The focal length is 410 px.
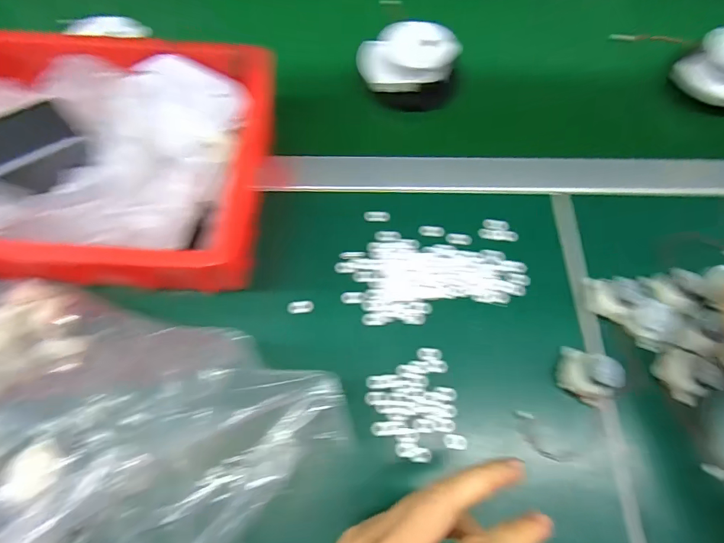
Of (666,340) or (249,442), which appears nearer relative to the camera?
(249,442)

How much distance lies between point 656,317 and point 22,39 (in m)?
0.580

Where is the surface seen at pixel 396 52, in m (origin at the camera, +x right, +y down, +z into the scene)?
(0.035, -0.219, 0.412)

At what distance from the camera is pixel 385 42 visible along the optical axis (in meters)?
0.416

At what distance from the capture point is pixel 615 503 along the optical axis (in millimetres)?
307

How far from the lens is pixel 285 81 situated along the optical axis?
1.460ft

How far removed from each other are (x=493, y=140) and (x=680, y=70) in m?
0.271

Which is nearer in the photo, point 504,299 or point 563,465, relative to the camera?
point 563,465

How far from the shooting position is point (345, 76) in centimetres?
45.1

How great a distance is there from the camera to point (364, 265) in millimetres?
367

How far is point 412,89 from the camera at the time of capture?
426 mm

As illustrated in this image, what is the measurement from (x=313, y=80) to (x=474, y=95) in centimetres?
36.6

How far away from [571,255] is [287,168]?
0.284 metres

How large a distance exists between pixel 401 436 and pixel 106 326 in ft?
0.822

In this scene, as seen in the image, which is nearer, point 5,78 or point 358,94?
point 5,78

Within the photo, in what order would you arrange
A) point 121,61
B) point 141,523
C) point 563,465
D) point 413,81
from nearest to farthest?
1. point 141,523
2. point 563,465
3. point 121,61
4. point 413,81

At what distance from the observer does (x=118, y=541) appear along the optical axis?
0.212 m

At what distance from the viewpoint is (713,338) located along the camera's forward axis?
12.88 inches

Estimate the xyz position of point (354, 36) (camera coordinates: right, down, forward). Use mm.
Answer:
(-8, -254, 445)

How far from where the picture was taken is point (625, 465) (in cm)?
31.2

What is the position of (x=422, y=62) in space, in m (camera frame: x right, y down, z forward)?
(0.060, -0.208, 0.410)

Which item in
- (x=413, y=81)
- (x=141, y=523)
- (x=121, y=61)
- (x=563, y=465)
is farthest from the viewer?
(x=413, y=81)

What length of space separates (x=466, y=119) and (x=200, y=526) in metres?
0.686
